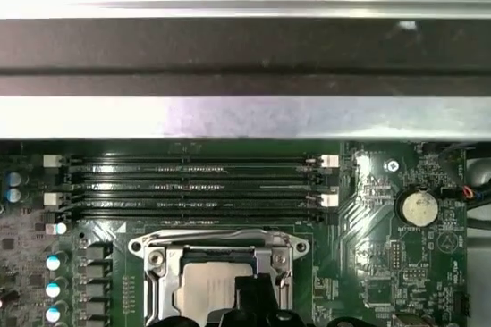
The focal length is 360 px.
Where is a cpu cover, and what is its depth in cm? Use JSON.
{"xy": [218, 249], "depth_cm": 19.9}
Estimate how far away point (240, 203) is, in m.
0.201
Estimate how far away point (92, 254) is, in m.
0.196
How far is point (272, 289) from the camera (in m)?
0.139
